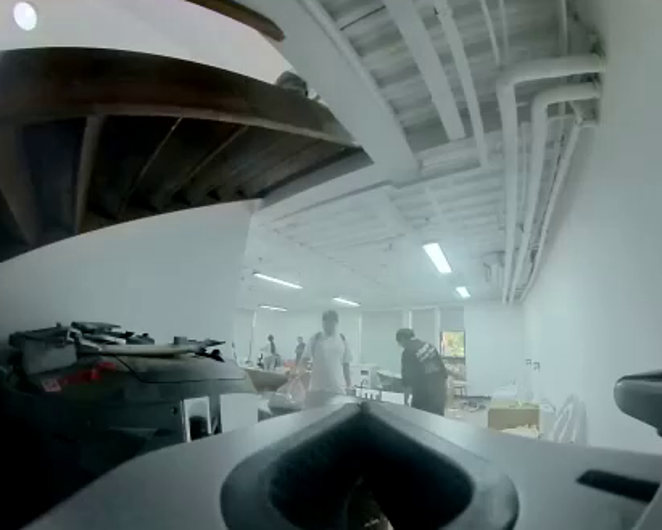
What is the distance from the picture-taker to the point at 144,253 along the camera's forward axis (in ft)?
5.253

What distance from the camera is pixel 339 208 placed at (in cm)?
281.6

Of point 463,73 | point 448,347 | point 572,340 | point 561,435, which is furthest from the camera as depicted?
point 448,347

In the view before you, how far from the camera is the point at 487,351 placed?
4.923 m

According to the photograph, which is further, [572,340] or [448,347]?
[448,347]

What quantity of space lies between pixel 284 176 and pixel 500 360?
19.499ft

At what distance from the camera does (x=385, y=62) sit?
3.906 feet

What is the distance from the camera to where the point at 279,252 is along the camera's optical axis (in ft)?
13.451

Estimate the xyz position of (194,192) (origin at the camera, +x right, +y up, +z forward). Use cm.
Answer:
(-102.8, 54.9, 170.8)

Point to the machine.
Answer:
(121, 380)

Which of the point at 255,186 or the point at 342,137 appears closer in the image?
the point at 342,137

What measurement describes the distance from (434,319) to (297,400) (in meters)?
5.457

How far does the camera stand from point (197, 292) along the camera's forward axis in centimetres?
195.9

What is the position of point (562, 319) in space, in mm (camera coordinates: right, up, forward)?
(2542, -570, 1954)

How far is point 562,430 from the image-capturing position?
118.9 cm

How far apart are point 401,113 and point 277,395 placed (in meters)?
1.904

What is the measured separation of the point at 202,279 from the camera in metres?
2.005

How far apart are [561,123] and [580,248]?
1.057m
